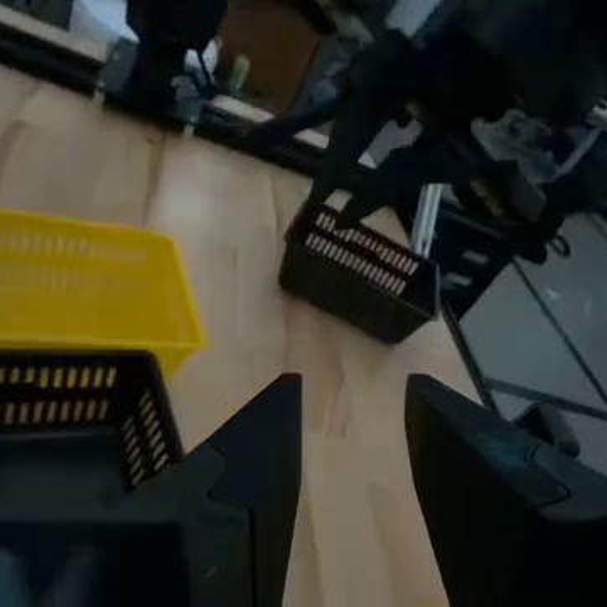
Which side edge, left or right, would the yellow basket @ (29,280) leave the frame through if it took the longest horizontal path out?
Answer:
right
For the shortest reach from an image edge to the yellow basket @ (29,280), should the arm enter from the left or right edge?
Answer:
left
